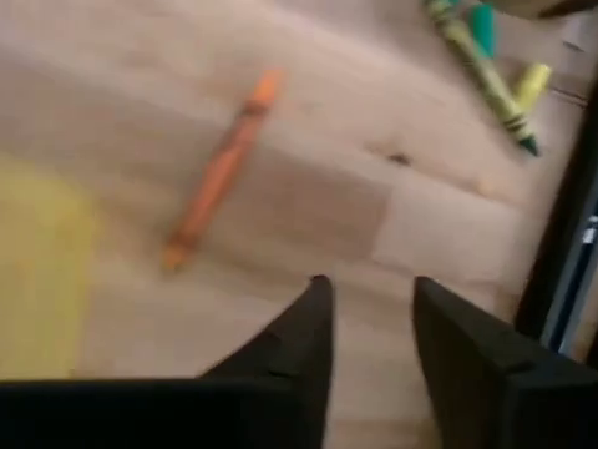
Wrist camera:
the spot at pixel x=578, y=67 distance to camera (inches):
8
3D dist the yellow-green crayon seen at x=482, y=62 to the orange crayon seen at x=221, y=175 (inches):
5
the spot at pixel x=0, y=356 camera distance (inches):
7
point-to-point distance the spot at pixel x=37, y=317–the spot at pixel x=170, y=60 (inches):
5
